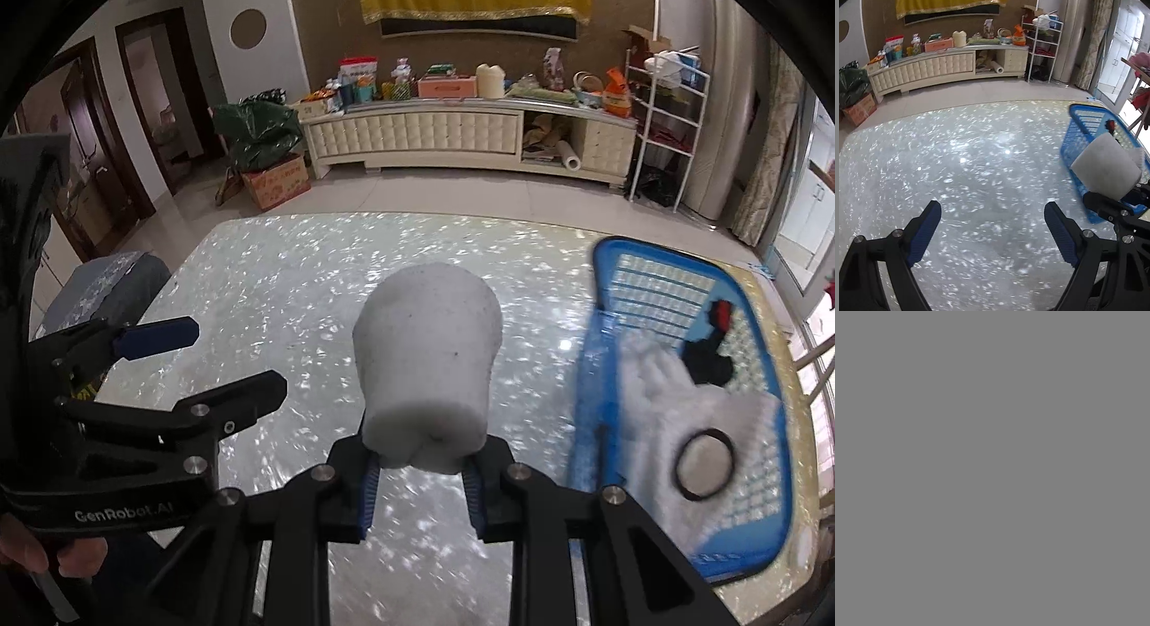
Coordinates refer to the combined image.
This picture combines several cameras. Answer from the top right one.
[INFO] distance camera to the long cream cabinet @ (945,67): 126.5 cm
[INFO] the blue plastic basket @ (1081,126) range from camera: 25.0 cm
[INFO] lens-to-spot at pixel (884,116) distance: 109.8 cm
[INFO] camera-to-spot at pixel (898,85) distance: 121.7 cm
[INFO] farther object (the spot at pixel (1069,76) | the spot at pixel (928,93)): the spot at pixel (1069,76)
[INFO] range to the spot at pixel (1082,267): 4.7 cm
